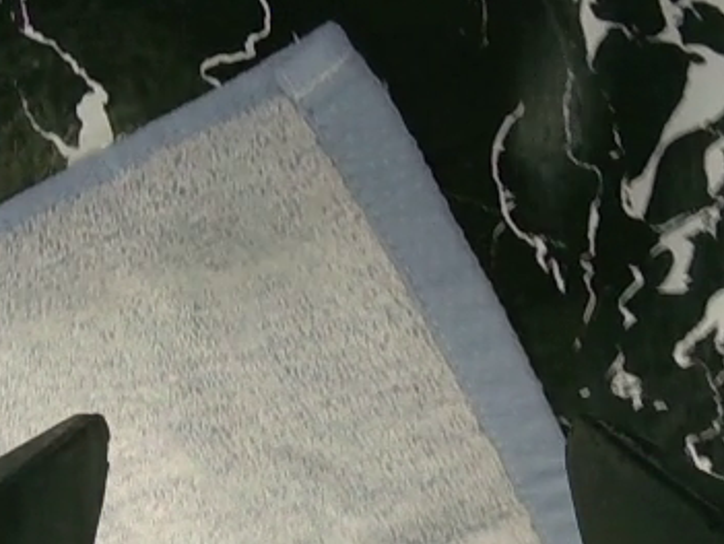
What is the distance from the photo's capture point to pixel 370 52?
0.16m

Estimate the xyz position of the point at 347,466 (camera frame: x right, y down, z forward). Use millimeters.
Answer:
(-4, 47, 193)

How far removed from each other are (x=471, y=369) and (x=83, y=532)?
0.09 m

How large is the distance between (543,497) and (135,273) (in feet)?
0.36

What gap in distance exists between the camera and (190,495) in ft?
0.65

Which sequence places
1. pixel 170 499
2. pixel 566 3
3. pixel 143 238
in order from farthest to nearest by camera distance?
pixel 170 499 > pixel 143 238 > pixel 566 3

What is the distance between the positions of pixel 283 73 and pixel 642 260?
83mm

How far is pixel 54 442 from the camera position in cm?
12.5

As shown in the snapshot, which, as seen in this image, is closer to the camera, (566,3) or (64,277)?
(566,3)

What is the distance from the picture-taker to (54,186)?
6.68 inches

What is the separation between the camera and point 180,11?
0.16 m

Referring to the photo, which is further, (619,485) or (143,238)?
(143,238)

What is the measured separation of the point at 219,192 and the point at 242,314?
0.03 m

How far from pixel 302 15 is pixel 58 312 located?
85 millimetres

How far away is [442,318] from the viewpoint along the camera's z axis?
0.18m

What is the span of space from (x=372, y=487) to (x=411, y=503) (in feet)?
0.04

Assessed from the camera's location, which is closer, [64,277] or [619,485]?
[619,485]

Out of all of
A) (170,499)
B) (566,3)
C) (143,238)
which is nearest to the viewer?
(566,3)

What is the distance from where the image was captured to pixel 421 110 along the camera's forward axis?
0.16 m

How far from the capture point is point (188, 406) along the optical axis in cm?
18.8

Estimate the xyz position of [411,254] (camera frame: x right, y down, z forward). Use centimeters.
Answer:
(1.0, -0.3, 17.2)

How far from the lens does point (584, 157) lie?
0.16 m

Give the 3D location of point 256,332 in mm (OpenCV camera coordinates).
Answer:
(-24, 14, 180)
